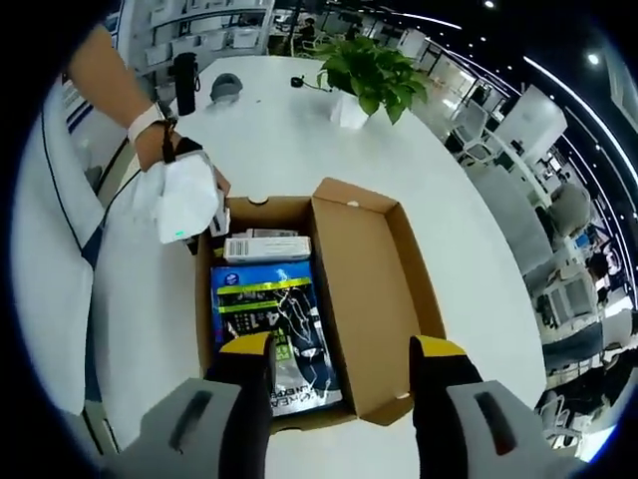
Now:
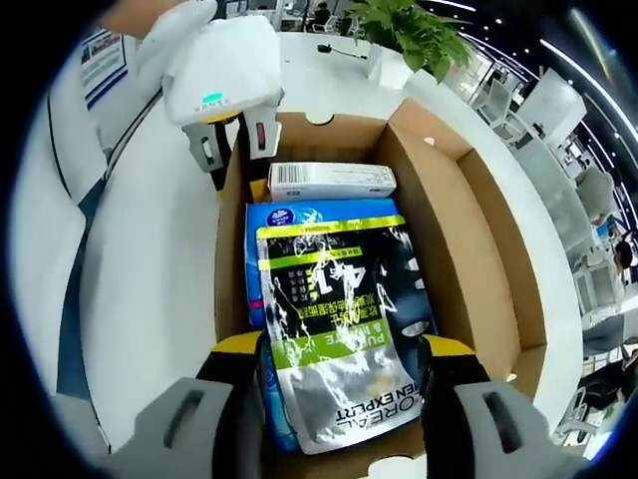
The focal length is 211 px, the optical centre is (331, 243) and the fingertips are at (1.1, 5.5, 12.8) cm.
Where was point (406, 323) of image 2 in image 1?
[305, 348]
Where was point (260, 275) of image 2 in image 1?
[219, 316]
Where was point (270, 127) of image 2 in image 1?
[221, 219]
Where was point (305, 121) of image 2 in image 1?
[248, 202]
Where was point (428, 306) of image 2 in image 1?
[323, 338]
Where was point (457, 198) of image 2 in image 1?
[369, 253]
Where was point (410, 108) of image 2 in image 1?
[330, 183]
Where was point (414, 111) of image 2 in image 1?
[334, 184]
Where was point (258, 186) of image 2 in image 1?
[219, 252]
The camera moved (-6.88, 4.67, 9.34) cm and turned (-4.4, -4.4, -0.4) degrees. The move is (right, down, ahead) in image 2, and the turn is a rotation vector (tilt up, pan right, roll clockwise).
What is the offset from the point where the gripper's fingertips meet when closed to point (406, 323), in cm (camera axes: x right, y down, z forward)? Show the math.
Same point in image 1: (305, 348)
Lens distortion: too large to triangulate
Depth by eye: about 13.9 cm
Right of the camera: about 5.4 cm
Down from the camera: about 5.9 cm
From the fingertips = (right, down, depth) - fingertips = (5.4, 5.9, 13.9) - (1.1, 5.5, 12.8) = (4.3, 0.4, 1.1) cm
Is that point where the fingertips would close? maybe
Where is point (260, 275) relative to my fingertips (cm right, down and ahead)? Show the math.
Same point in image 1: (219, 316)
Lens distortion: too large to triangulate
Depth by eye: about 13.7 cm
Right of the camera: about -4.9 cm
Down from the camera: about 2.2 cm
From the fingertips = (right, down, depth) - fingertips = (-4.9, 2.2, 13.7) - (1.1, 5.5, 12.8) = (-6.0, -3.3, 0.9) cm
Is that point where the fingertips would close? no
